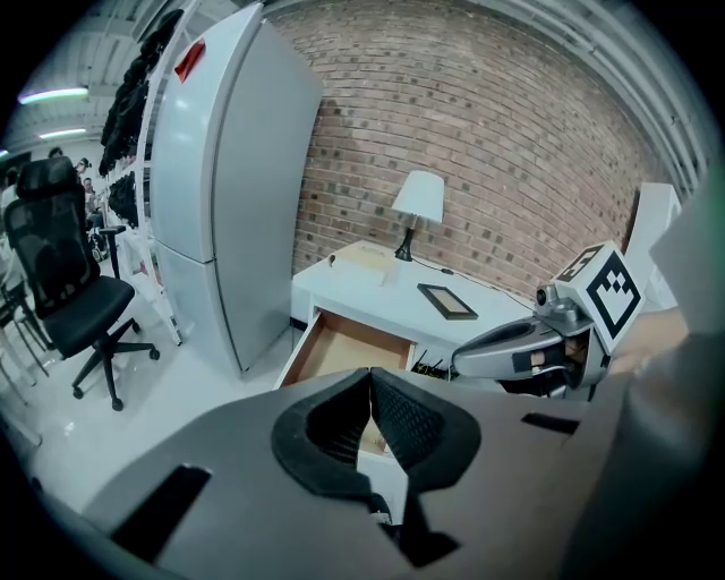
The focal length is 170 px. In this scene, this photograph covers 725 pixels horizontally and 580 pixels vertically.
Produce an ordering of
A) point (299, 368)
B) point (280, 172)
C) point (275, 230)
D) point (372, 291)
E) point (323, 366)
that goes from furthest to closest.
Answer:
point (275, 230), point (280, 172), point (323, 366), point (299, 368), point (372, 291)

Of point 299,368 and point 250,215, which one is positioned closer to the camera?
point 299,368

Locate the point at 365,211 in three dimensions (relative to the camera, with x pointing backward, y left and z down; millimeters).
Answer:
(-838, -1, -394)

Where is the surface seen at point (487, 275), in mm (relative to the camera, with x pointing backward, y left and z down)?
(-816, -669, -63)

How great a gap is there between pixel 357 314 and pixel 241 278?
1.755 ft

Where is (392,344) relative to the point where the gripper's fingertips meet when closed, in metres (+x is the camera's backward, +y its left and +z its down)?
(-0.413, -0.079, 0.130)

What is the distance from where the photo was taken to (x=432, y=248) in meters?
0.837

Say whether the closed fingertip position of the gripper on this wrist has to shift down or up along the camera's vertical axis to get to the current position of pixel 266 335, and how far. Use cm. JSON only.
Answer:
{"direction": "down", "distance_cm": 24.0}

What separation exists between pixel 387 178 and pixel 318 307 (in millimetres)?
696

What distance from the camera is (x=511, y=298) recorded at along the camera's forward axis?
68.7cm

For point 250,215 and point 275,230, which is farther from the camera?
point 275,230

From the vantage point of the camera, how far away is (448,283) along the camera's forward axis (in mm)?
609

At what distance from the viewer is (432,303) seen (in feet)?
1.386

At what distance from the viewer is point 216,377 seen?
2.251 ft

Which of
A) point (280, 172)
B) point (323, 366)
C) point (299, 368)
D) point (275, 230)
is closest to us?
point (299, 368)

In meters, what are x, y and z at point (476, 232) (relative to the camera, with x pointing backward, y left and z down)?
(-0.750, -0.559, -0.275)

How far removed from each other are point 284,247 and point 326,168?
48.1cm

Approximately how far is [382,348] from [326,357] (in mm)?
181

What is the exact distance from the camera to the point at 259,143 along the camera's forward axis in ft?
1.427

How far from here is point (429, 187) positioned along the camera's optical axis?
0.568 metres

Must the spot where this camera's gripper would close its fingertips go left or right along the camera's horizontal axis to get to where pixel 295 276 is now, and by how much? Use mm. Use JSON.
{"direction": "left", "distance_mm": 169}

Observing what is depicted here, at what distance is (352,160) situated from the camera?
0.744 m

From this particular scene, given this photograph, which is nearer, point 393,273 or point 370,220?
point 393,273

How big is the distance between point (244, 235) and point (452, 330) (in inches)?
29.33

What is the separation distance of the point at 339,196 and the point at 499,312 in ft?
2.914

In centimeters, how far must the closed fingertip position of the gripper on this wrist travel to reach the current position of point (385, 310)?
24.4

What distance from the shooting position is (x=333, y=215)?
2.894 ft
